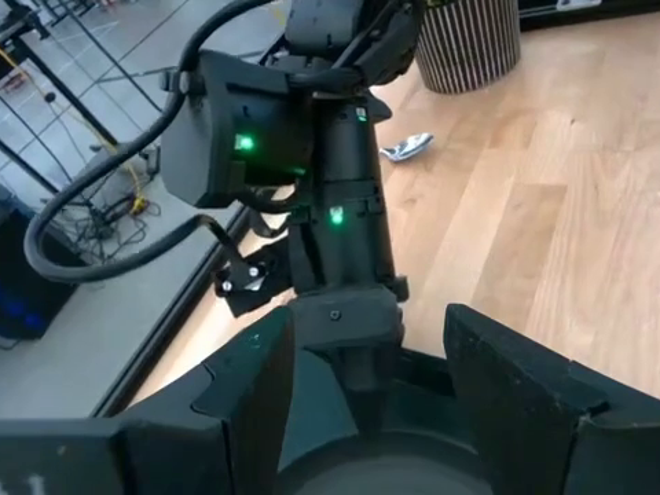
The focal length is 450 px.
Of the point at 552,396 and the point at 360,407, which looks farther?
the point at 360,407

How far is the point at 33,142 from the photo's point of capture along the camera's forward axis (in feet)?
11.504

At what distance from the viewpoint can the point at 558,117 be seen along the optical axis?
0.491 meters

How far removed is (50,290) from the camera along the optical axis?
2535mm

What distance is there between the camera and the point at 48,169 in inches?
134.35

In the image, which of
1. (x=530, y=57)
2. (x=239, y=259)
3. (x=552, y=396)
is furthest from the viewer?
(x=530, y=57)

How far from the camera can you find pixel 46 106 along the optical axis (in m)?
3.572

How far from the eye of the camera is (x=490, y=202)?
453 millimetres

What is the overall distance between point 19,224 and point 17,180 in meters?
1.287

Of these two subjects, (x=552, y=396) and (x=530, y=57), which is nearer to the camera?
(x=552, y=396)

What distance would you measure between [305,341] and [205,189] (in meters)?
0.093

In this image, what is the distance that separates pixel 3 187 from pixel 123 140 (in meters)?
1.009

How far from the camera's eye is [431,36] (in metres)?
0.541

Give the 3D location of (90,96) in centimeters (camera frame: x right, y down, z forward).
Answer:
(-209.3, -131.2, 386.0)

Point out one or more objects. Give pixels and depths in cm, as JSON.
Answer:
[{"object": "spoon", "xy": [409, 143], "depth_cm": 55.3}]

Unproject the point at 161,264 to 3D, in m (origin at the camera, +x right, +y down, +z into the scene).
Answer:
(-0.915, 0.094, 2.411)

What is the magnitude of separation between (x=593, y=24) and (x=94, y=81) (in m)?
4.493

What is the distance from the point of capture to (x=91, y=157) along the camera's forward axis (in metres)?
3.504
